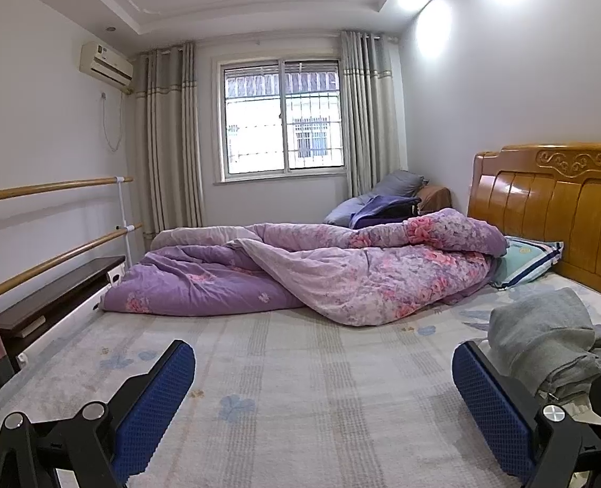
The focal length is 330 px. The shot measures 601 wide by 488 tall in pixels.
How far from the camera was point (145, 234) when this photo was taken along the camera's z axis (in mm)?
3304

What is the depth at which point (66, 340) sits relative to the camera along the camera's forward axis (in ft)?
2.918

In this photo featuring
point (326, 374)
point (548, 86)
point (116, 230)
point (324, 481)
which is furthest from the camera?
point (116, 230)

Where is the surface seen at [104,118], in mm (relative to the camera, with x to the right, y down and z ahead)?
(-1950, -1241, 2621)

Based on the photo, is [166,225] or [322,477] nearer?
[322,477]

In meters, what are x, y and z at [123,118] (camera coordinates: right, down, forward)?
(-1.965, -1.384, 3.019)

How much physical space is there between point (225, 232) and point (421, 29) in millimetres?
2767

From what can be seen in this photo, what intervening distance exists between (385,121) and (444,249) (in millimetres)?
2633

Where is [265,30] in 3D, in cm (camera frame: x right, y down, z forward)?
(-42.8, -237.1, 304.7)

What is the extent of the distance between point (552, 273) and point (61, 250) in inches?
120.58

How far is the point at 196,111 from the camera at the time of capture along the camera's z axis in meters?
3.139

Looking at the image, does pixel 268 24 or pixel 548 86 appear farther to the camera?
pixel 268 24

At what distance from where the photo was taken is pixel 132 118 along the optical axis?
3.061 metres

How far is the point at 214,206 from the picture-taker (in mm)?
3412

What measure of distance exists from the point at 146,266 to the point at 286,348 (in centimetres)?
81.4

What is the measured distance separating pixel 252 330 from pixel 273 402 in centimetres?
38.1

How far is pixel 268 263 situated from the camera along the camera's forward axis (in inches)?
48.45

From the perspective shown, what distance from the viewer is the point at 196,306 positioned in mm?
1112

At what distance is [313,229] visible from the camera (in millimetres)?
1568

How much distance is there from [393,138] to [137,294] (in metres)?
3.158

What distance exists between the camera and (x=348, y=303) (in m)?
1.023

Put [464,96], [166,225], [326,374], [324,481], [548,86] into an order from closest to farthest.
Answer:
1. [324,481]
2. [326,374]
3. [548,86]
4. [464,96]
5. [166,225]

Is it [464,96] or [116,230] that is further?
[116,230]
